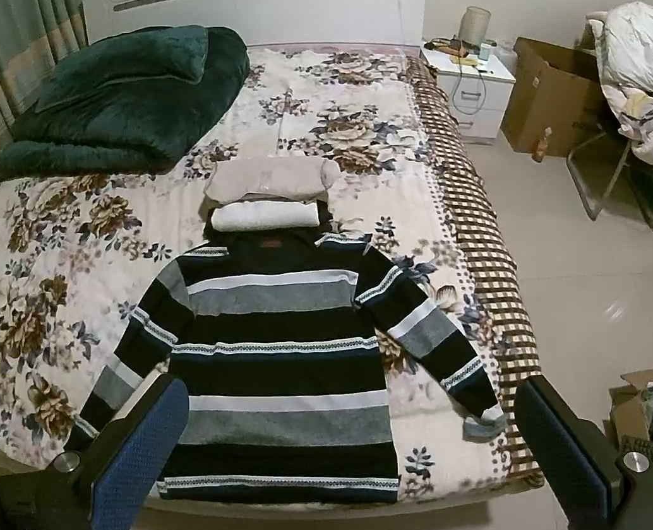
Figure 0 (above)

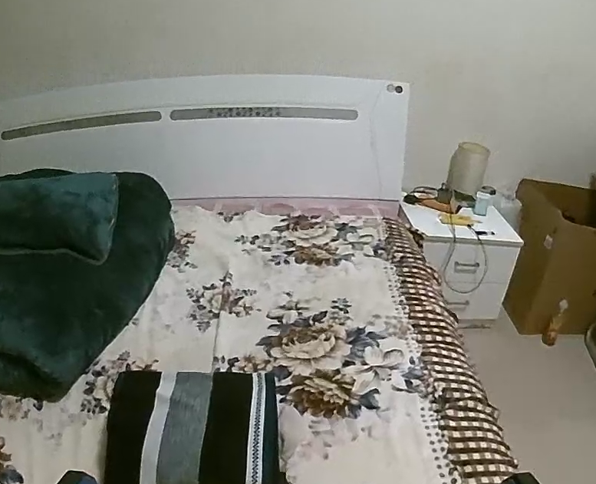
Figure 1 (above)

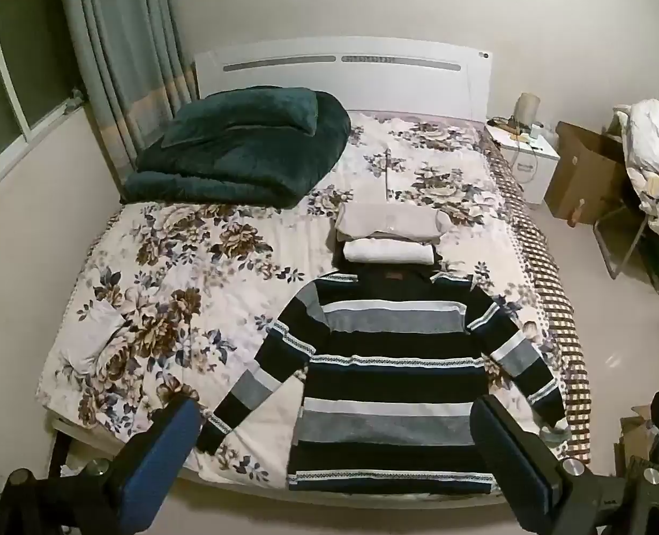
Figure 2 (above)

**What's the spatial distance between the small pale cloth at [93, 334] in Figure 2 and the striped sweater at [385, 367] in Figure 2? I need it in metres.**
0.84

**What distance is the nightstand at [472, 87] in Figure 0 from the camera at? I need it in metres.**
1.58

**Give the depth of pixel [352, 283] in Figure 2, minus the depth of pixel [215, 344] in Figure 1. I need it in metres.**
-0.16

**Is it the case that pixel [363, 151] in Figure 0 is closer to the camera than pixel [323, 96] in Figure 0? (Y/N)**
Y

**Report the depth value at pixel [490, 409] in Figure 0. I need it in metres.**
0.64

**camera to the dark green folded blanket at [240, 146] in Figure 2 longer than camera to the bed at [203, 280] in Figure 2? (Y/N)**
Y

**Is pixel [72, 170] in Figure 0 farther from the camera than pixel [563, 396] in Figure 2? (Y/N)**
Y

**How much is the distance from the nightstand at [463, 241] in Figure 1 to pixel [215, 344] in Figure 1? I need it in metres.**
0.98

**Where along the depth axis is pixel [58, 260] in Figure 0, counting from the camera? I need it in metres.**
0.85

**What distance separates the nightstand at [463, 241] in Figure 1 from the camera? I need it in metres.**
1.59

